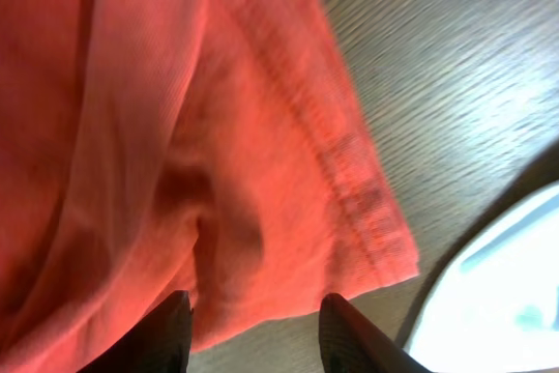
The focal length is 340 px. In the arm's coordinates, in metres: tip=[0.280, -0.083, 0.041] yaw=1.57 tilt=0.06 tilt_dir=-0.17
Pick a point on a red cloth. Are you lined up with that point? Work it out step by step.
Red cloth: at (152, 166)
Spot straight below the gripper: (256, 217)
Gap right in the picture ≈ -0.041 m
Gap up in the picture ≈ 0.020 m
Picture right, in the arm's axes = (cos(yaw), sin(yaw)) = (cos(1.57), sin(1.57)) = (0.001, 1.000)
Picture up, in the arm's axes = (-sin(yaw), cos(yaw)) = (-1.000, 0.001)
Move = gap right × picture right + gap up × picture up = -0.041 × (0.001, 1.000) + 0.020 × (-1.000, 0.001) = (-0.020, -0.041) m
Goal = tip + move = (0.280, -0.083) + (-0.020, -0.041) = (0.260, -0.124) m
Distance to move = √((-0.020)² + (-0.041)²) = 0.046 m
Lined up (within 0.02 m)? 0.046 ≥ 0.02, so no
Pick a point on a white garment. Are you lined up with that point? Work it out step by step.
White garment: at (502, 322)
Spot straight below the gripper: (256, 217)
Gap right in the picture ≈ 0.119 m
Gap up in the picture ≈ -0.059 m
Picture right, in the arm's axes = (cos(yaw), sin(yaw)) = (cos(1.57), sin(1.57)) = (0.001, 1.000)
Picture up, in the arm's axes = (-sin(yaw), cos(yaw)) = (-1.000, 0.001)
Move = gap right × picture right + gap up × picture up = 0.119 × (0.001, 1.000) + (-0.059) × (-1.000, 0.001) = (0.059, 0.119) m
Goal = tip + move = (0.280, -0.083) + (0.059, 0.119) = (0.339, 0.036) m
Distance to move = √(0.059² + 0.119²) = 0.133 m
Lined up (within 0.02 m)? 0.133 ≥ 0.02, so no
